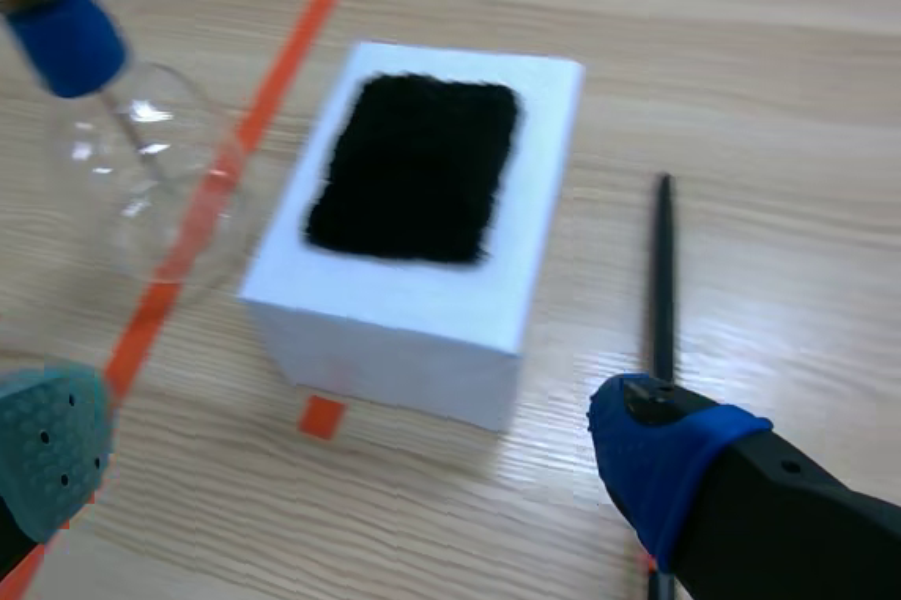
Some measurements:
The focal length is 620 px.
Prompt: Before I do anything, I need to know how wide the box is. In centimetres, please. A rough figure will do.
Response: For the box, the width is 11cm.

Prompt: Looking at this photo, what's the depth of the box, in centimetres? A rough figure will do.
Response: The range from the camera to the box is 22cm.

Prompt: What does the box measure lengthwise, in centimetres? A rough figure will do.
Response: Tip to tip, the box measures about 17cm.

